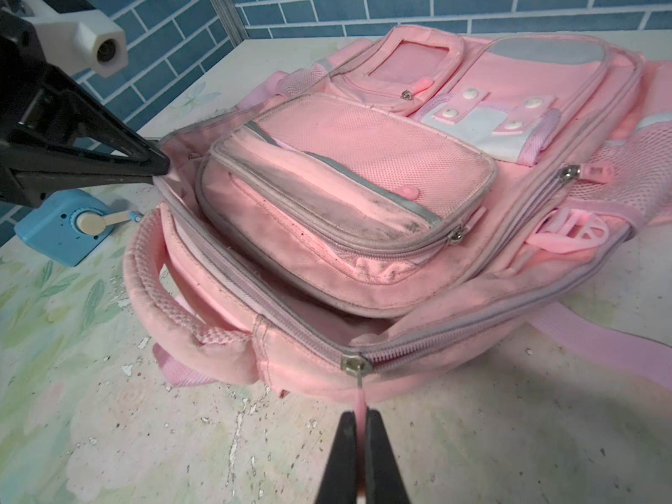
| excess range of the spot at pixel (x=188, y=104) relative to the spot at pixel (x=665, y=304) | 42 centimetres |
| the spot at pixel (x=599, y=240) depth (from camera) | 15 centimetres |
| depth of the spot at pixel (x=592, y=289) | 19 centimetres |
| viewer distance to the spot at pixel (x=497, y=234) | 17 centimetres |
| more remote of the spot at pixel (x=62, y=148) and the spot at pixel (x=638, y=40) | the spot at pixel (x=638, y=40) |
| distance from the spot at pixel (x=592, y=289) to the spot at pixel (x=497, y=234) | 9 centimetres |
